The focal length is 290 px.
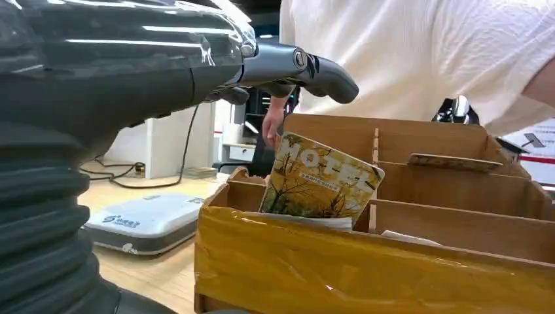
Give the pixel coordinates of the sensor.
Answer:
(147,223)

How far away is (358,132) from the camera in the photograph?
27.2 centimetres

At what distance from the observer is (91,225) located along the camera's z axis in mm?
256

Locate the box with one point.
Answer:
(366, 271)
